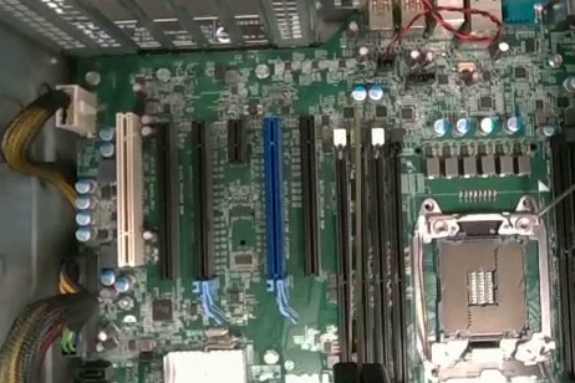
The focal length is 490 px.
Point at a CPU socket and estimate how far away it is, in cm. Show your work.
Location: (483, 284)
Endpoints: (477, 214), (485, 368)
Apparent size = √((485 - 477)² + (368 - 214)²) = 154 px
Physical size ≈ 8.6 cm
Depth = focal length × physical size / apparent size = 490 × 8.6 / 154 = 27.4 cm
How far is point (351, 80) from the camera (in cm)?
28.7
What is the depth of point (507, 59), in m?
0.286
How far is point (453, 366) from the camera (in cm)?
27.2
